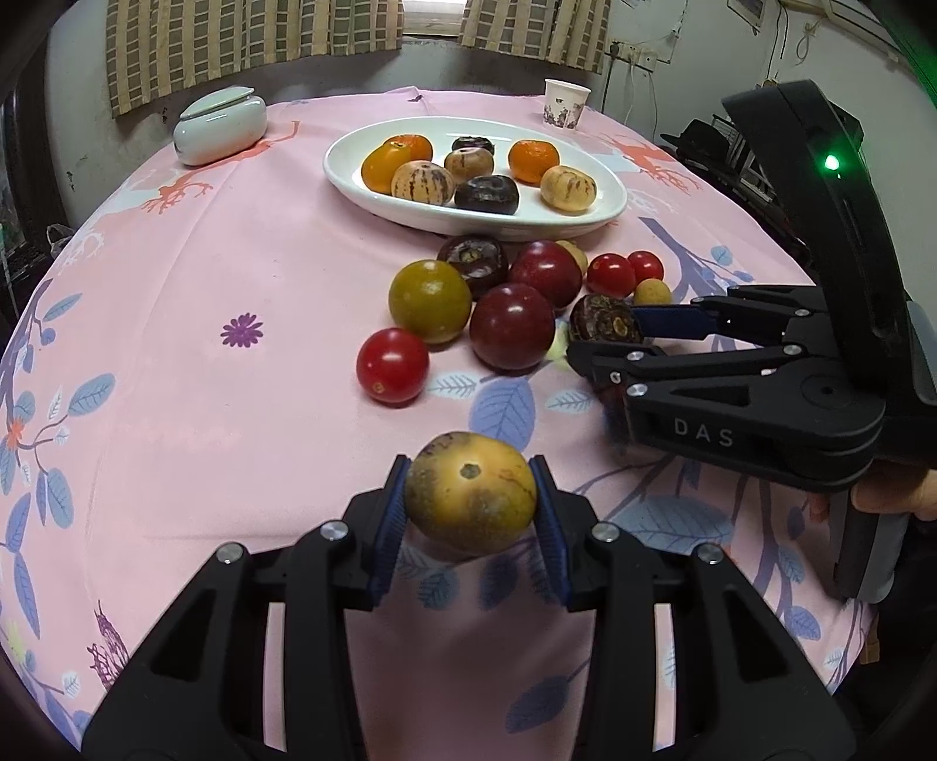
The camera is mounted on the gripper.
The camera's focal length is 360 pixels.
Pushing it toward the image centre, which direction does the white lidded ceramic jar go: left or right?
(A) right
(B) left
(A)
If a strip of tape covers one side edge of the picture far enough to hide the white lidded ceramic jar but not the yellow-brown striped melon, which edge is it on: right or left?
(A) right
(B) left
(B)
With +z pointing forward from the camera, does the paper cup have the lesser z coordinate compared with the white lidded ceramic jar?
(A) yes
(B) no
(B)
